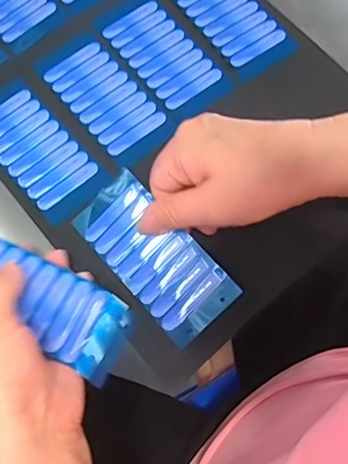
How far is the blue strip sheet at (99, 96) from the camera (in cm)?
36.4
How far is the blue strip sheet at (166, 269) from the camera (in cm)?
32.0
